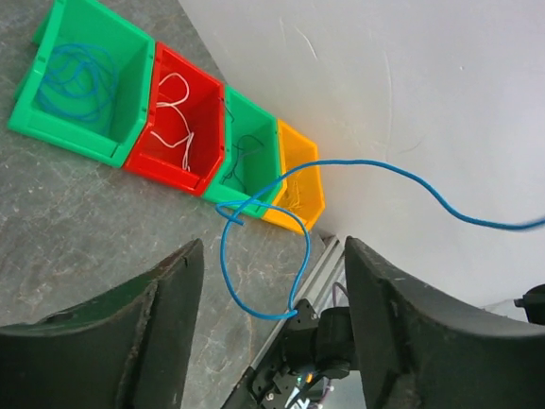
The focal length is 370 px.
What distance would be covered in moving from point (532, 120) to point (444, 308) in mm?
629

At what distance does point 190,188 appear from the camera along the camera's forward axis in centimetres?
51.9

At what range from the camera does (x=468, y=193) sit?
26.01 inches

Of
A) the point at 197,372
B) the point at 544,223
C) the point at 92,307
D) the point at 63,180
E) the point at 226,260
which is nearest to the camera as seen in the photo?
the point at 92,307

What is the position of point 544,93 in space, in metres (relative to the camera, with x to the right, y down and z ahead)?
(0.410, -0.168, 0.545)

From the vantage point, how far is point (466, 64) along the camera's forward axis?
0.579m

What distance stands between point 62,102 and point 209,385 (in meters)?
0.397

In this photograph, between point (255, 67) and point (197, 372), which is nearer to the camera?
point (197, 372)

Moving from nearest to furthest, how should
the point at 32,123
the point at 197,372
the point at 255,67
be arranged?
the point at 32,123
the point at 197,372
the point at 255,67

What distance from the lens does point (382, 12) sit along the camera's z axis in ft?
1.975

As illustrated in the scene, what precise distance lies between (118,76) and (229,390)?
0.455 meters

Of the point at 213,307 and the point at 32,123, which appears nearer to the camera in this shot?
the point at 32,123

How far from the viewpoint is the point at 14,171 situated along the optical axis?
1.271 ft

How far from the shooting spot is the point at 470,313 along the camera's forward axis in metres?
0.078

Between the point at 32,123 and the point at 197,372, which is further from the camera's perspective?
the point at 197,372

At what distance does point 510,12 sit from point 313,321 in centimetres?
57.0

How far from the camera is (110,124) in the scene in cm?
48.9

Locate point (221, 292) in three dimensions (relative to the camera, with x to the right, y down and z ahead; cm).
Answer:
(-7.4, 12.7, 53.8)

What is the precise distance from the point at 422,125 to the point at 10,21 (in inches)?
24.36

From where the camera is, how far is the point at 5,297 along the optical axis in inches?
13.58

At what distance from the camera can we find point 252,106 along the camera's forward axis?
2.027 feet

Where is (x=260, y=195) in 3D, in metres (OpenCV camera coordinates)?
(-0.020, -0.016, 0.606)

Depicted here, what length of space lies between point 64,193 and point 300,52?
48.0 cm
